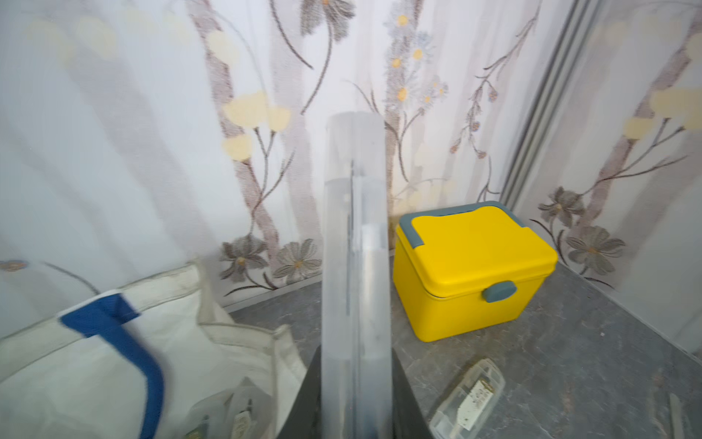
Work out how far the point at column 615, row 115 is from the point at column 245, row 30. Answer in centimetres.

approx. 64.8 cm

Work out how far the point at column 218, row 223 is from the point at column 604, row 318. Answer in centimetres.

approx. 69.3 cm

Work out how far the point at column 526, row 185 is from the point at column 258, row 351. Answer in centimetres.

approx. 71.2 cm

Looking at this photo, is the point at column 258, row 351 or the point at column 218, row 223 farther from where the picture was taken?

the point at column 218, row 223

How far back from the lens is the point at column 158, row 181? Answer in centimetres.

approx. 34.7 cm

